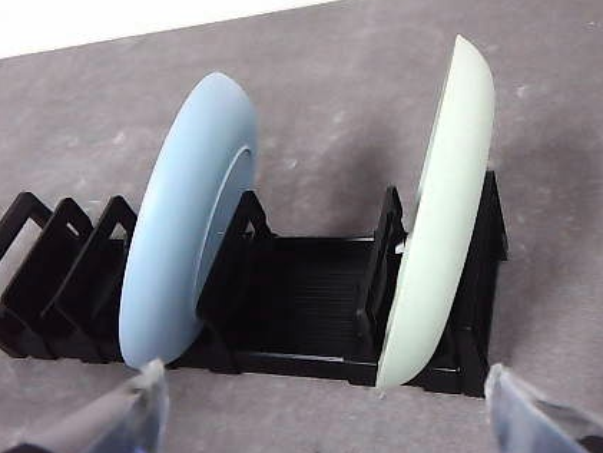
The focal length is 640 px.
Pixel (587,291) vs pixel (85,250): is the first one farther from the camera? No
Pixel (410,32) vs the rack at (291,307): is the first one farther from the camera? Yes
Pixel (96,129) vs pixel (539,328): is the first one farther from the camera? Yes
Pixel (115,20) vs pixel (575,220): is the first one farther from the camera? Yes
